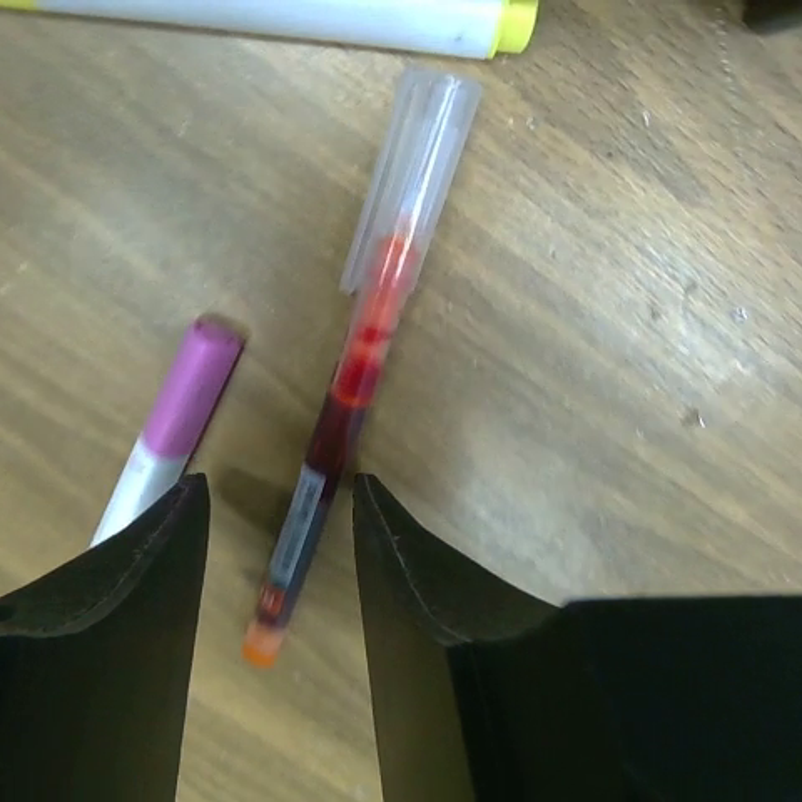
Q1. Should the TCP slide left or right to align with the red pen seen at <353, 383>?
A1. Right.

Q2. How far should the end effector advance along its axis to be level with the red pen seen at <353, 383>?
A2. 0.5 inches.

